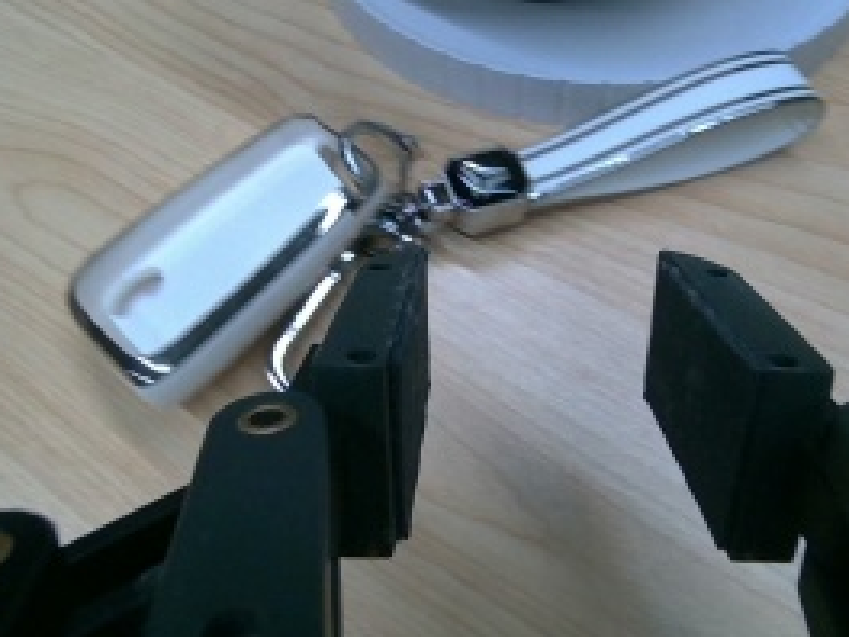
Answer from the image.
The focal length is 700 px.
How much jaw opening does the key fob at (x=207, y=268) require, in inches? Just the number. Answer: 1.3
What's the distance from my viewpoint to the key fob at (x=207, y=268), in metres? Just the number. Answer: 0.135
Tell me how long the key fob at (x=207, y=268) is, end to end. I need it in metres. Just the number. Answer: 0.063
